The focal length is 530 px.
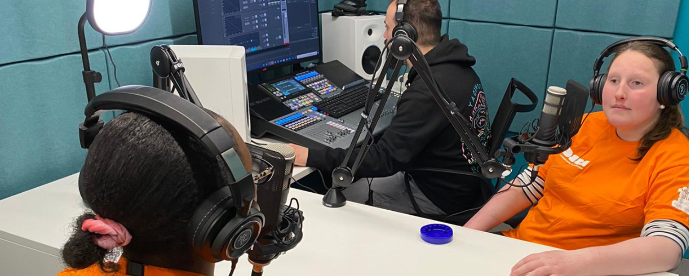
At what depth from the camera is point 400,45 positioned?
1.21 m

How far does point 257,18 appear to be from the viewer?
6.95 ft

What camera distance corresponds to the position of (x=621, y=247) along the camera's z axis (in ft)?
3.65

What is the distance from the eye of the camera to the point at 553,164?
1512 millimetres

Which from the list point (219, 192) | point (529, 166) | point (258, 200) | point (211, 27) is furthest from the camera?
point (211, 27)

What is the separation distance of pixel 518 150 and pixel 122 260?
0.82 metres

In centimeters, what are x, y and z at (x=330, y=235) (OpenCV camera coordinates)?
(-4, 24, 128)

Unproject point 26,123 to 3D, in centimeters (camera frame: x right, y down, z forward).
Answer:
(-94, -4, 155)

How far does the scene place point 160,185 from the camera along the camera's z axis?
64cm

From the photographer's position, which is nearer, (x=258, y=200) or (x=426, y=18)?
(x=258, y=200)

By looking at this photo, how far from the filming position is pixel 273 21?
7.25 ft

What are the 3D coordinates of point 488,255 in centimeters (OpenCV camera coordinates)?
(33, 27, 119)

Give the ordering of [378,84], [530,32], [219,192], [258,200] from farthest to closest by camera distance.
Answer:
[530,32], [378,84], [258,200], [219,192]

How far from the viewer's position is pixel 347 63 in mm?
2627

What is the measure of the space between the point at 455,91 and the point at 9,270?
140 cm

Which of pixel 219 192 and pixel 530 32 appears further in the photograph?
pixel 530 32

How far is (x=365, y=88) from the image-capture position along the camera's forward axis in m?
2.39

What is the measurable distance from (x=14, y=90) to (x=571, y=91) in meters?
1.48

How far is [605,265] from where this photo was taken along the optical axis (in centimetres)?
109

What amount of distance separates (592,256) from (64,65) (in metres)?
1.55

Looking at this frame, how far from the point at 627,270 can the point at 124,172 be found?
1.01 meters

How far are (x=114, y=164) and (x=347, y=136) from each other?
129cm

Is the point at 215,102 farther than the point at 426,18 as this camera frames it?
No
